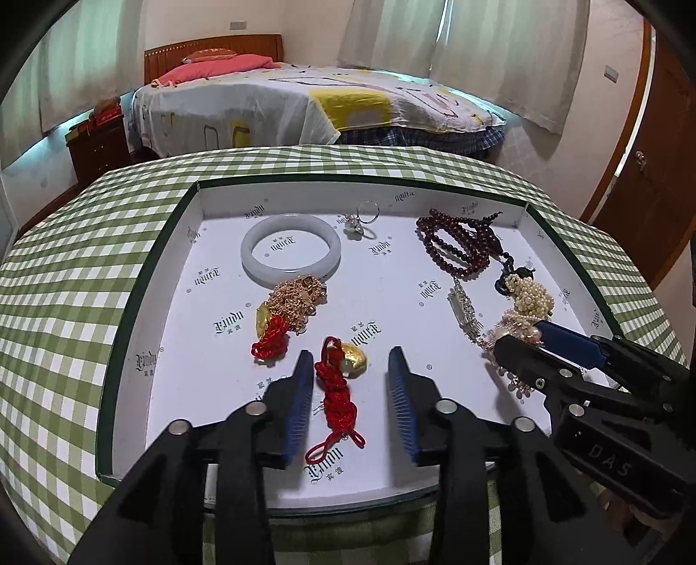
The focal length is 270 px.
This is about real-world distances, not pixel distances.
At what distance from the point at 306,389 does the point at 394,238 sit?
0.142 meters

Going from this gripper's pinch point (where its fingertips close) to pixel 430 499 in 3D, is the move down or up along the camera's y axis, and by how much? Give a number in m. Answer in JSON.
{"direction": "down", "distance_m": 0.062}

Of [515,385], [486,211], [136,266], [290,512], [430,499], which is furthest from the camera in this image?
[486,211]

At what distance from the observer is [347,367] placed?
12.7 centimetres

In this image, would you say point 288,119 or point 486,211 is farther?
point 288,119

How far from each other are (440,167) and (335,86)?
306 mm

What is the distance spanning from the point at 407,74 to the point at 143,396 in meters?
1.973

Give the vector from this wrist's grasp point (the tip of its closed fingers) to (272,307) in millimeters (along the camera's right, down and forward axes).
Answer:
(-42, -26, 8)

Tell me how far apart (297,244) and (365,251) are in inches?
1.94

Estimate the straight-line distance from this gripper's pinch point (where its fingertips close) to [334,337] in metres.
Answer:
0.018

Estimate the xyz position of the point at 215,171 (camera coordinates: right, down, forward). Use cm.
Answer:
(-16.0, -14.2, 26.2)

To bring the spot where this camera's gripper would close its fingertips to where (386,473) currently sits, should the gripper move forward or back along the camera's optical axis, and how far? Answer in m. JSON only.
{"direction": "back", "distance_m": 0.032}

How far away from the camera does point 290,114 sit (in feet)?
1.307

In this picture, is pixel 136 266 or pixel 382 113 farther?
pixel 382 113

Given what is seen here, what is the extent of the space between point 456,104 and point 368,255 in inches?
48.36

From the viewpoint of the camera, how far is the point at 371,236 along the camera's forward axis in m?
0.205

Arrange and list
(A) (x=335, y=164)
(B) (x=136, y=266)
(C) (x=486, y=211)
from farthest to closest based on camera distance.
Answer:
(A) (x=335, y=164) → (C) (x=486, y=211) → (B) (x=136, y=266)

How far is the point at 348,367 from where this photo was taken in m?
0.127

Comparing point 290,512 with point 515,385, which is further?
point 515,385

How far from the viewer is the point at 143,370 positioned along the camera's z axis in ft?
0.331

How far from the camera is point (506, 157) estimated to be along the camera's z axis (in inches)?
51.58

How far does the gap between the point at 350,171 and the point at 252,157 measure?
0.134 m

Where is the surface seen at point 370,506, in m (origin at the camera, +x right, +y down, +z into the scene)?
(0.006, 0.068, 0.064)

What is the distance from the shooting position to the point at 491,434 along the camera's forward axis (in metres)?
0.066

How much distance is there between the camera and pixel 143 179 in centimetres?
24.5

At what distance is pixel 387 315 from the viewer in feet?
0.518

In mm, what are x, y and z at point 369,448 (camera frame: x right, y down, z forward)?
(8, 72, 106)
